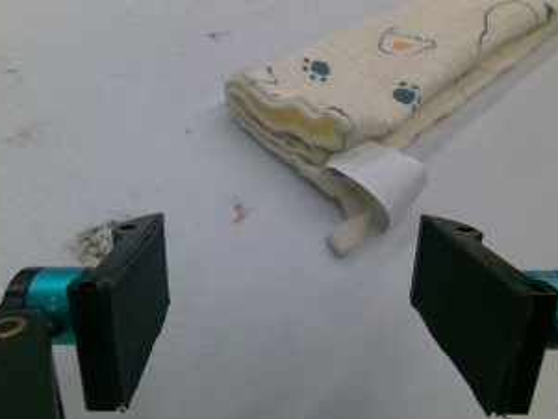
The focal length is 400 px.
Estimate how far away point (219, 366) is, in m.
0.129
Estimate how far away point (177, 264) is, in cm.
15.0
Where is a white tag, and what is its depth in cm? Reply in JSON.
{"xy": [386, 171], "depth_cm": 16.2}
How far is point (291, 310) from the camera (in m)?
0.142
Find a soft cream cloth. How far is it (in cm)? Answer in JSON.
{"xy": [367, 86], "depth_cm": 19.0}
